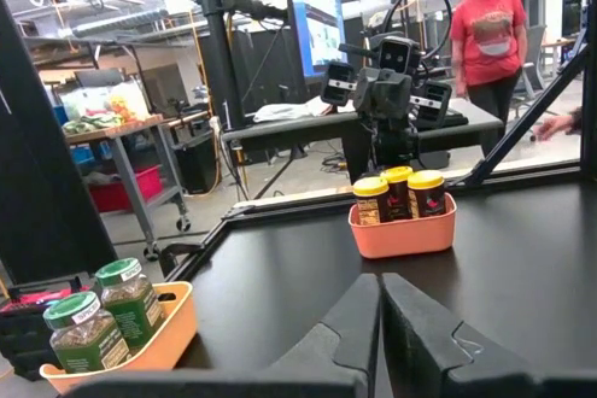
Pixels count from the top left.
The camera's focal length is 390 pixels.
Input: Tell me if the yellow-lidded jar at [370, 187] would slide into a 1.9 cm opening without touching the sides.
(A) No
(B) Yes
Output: (A) No
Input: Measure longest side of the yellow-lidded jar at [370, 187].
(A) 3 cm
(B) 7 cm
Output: (B) 7 cm
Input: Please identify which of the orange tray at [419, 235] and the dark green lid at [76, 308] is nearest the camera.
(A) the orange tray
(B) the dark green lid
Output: (B) the dark green lid
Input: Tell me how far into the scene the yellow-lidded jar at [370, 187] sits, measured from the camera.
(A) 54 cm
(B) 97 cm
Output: (A) 54 cm
